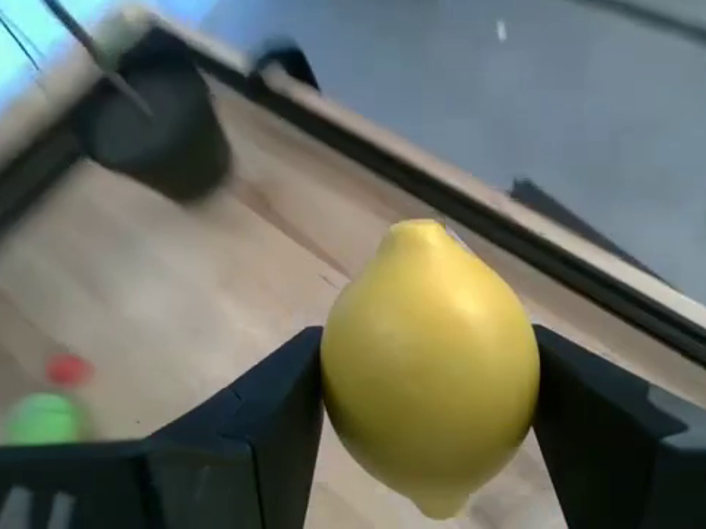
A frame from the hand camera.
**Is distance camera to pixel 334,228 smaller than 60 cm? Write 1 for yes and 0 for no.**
1

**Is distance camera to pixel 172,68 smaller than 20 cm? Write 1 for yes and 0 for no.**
0

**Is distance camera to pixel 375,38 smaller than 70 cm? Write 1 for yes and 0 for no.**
0

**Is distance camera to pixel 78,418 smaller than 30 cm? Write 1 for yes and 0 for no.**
0

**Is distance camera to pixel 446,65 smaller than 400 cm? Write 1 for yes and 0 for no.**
1

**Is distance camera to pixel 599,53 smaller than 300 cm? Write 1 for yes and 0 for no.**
1

